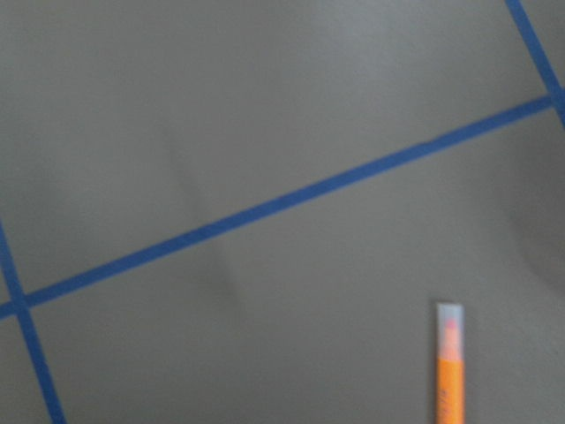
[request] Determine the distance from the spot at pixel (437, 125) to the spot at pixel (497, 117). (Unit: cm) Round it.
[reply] around 4 cm
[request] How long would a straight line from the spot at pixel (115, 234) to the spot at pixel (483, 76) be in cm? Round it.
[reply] around 27 cm
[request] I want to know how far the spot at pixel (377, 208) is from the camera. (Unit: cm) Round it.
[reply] around 27 cm
